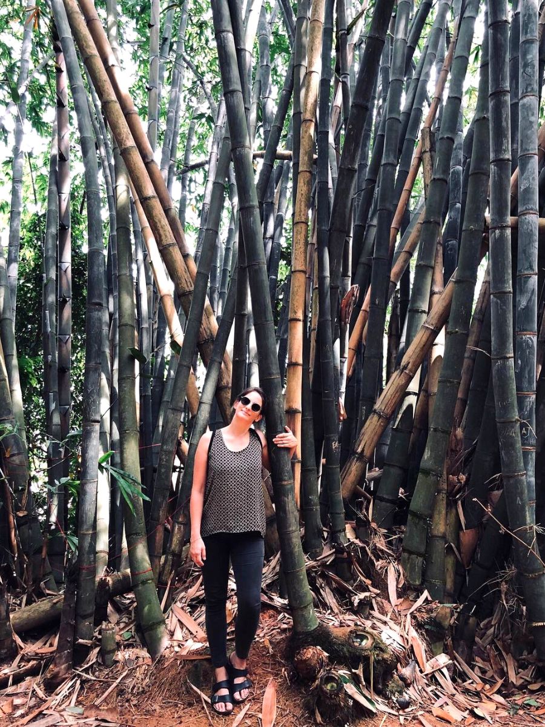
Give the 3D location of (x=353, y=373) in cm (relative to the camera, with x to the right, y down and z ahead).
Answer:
(44, 5, 357)

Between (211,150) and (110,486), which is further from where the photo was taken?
(211,150)

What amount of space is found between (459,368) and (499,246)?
0.52 m

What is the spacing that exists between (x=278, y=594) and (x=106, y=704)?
2.49ft

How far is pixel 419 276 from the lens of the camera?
9.79 ft

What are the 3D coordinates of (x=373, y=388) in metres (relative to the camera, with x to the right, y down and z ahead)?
(0.48, 0.12, 3.12)

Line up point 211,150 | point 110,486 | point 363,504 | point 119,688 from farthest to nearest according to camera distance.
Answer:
point 211,150, point 110,486, point 363,504, point 119,688

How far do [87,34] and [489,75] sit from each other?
5.11 feet

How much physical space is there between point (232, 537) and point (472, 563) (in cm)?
117

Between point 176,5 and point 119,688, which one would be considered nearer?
point 119,688

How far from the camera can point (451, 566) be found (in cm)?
280

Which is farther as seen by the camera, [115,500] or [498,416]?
[115,500]

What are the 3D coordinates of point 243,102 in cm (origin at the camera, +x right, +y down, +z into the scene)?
(-10, -93, 235)

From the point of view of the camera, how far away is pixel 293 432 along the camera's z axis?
2551 millimetres

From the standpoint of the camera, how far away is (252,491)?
87.4 inches

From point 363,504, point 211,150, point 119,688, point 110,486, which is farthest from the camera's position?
point 211,150

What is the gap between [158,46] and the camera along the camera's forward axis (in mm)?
3615

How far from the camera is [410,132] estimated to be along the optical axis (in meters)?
3.27

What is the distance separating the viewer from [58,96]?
10.4 ft

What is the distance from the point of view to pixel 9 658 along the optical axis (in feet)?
8.82

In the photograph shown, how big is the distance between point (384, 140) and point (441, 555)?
1840mm

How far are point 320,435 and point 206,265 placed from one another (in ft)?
3.22

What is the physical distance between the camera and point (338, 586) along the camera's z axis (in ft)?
8.86
